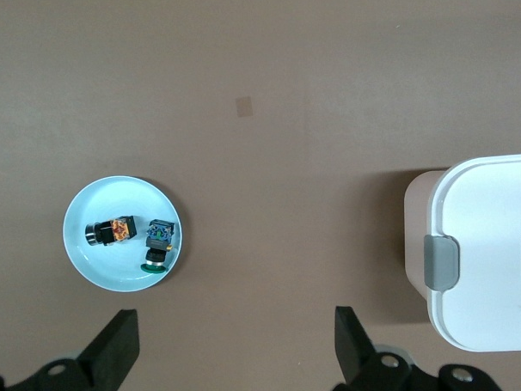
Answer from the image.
Which way is the white plate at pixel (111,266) from the gripper, left or right?
Left

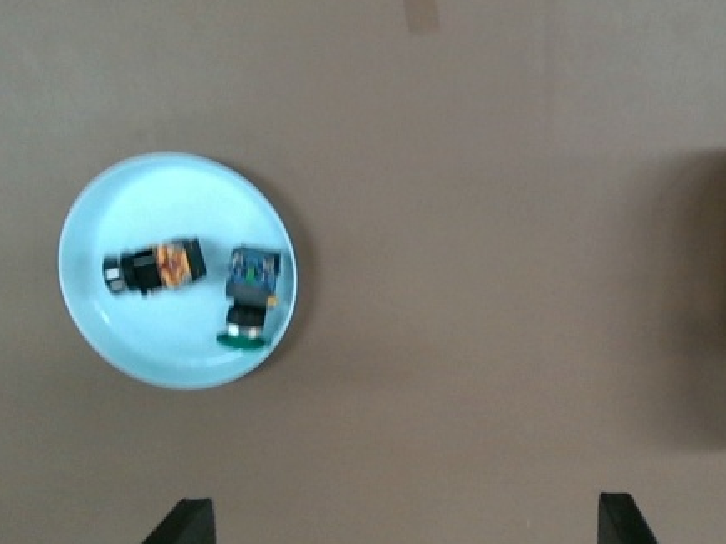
Which way is the blue plate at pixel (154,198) from the gripper, left or right?
Left

